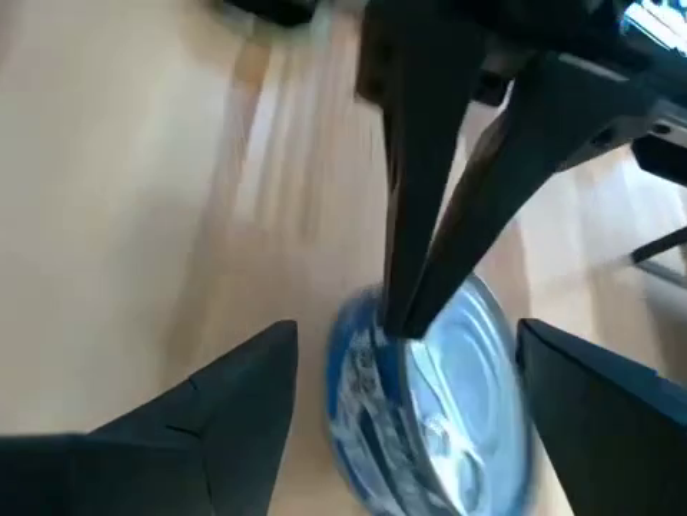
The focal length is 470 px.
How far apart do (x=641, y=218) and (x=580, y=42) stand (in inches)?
12.84

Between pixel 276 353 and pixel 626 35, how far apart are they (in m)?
0.105

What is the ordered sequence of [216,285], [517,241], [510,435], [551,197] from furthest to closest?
[551,197], [517,241], [216,285], [510,435]

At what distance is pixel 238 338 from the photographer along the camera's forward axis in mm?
178

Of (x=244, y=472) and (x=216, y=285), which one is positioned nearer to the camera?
(x=244, y=472)

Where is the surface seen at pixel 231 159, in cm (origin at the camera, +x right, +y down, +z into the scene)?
(-4.9, -4.3, 20.8)

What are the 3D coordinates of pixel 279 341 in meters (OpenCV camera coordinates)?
(-0.012, 0.016, 0.090)

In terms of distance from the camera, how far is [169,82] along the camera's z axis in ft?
0.690

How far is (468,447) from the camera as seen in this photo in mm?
132

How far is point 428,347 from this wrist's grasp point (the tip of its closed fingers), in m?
0.030

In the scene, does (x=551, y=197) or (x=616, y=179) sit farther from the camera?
(x=616, y=179)

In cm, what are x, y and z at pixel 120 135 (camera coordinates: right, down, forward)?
(-8.8, -4.9, 18.9)

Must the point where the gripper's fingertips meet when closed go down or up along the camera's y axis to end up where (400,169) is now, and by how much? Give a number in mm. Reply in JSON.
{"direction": "up", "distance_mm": 40}

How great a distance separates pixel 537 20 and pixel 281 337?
0.091 metres

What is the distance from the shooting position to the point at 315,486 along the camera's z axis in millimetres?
169

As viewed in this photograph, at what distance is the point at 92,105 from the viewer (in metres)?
0.189

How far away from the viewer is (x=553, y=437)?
8.7 cm

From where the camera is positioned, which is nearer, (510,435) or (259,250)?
(510,435)

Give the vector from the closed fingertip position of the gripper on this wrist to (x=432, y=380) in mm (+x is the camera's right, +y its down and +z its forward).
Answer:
(9, 17, 24)

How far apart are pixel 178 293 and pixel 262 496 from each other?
0.352ft

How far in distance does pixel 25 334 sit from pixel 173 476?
4.92 inches

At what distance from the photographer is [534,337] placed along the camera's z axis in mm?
94

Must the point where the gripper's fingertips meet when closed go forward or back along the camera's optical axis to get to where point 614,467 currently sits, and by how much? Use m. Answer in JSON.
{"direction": "back", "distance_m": 0.039}

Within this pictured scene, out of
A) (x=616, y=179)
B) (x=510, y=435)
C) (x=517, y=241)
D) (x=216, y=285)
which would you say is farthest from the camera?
(x=616, y=179)

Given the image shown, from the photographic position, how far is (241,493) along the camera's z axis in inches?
2.85

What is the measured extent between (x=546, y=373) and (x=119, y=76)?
0.654 feet

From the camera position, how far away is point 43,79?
0.604ft
